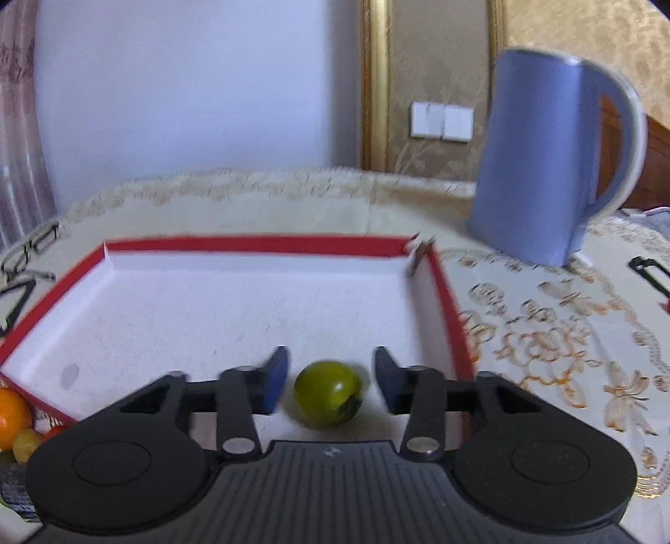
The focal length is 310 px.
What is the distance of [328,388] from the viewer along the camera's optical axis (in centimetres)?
13.5

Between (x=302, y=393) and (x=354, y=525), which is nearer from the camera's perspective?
(x=354, y=525)

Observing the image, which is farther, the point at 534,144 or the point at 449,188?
the point at 449,188

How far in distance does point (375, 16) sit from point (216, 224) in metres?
0.651

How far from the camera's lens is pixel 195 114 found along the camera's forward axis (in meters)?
0.771

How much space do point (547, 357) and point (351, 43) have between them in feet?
2.832

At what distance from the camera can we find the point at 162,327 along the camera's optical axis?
20.8cm

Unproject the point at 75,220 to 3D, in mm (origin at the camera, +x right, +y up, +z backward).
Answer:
(-486, 111, -445)

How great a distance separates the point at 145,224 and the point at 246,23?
68.7 cm

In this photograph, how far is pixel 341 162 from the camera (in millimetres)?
863

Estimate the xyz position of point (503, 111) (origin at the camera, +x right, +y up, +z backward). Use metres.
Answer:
(0.179, 0.173, -0.254)

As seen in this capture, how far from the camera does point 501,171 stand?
0.911 ft

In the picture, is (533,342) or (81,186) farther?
(81,186)

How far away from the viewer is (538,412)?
0.205 feet

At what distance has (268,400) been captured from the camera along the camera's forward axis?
0.094 metres

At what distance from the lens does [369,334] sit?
203 mm

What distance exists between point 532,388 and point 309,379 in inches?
5.45

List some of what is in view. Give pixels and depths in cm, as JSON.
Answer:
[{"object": "green tomato", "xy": [328, 392], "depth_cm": 13.4}, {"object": "red box", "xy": [260, 244], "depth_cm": 25.9}]
